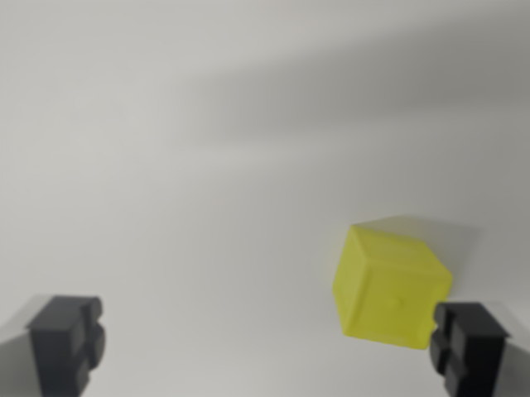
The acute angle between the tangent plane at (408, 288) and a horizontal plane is 2°.
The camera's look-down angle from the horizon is 72°.
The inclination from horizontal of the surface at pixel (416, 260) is 90°.
